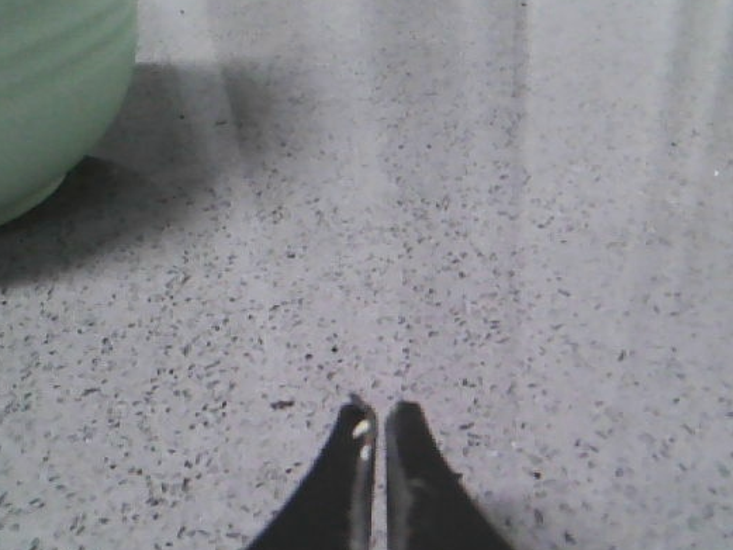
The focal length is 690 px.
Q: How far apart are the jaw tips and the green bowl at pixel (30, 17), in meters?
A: 0.167
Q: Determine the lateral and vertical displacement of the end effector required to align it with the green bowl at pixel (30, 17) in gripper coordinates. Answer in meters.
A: left by 0.100, up by 0.067
